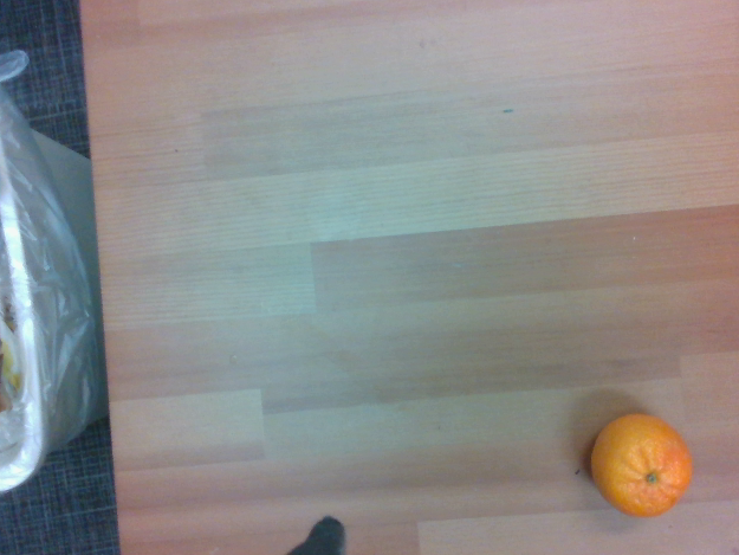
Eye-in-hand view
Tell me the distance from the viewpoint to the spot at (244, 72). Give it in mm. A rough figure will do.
That's 425 millimetres.

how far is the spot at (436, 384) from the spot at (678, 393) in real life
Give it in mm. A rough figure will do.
Just about 138 millimetres.

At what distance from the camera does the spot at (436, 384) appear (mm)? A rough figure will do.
Somewhere near 421 millimetres.

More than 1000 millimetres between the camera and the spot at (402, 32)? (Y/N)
N

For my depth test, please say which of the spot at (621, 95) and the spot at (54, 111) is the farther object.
My answer is the spot at (54, 111).

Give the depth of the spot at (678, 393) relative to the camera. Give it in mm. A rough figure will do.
It's roughly 416 millimetres from the lens.

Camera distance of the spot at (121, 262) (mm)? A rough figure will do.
I'd say 426 millimetres.

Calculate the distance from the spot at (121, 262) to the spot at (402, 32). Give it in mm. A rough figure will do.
Estimated: 214 millimetres.

